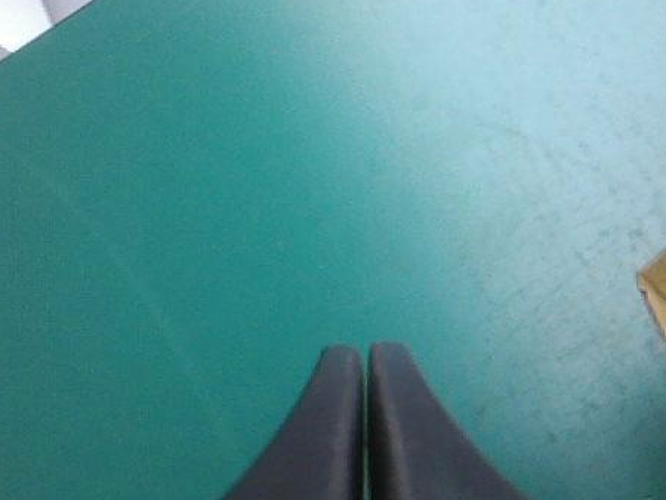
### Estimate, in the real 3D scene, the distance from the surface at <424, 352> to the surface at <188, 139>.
Roughly 20.5 cm.

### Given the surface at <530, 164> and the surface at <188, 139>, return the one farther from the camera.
The surface at <188, 139> lies farther out.

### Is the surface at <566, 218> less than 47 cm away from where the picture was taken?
yep

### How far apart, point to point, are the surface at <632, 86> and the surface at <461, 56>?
That's roughly 9.3 cm.

